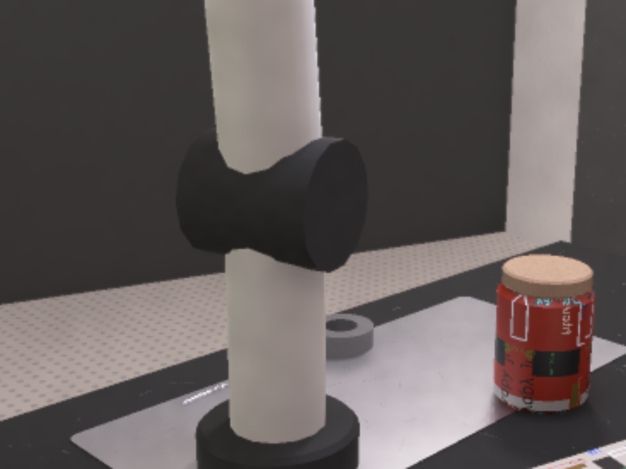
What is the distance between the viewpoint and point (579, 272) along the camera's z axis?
0.749 metres

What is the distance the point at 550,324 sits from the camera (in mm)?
733

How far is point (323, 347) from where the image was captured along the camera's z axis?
2.170ft

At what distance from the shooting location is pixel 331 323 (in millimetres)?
920

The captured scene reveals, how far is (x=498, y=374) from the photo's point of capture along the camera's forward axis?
30.51 inches

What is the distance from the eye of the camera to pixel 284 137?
0.597 m

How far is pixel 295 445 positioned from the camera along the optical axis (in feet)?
2.139

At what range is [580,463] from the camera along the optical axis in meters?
0.642
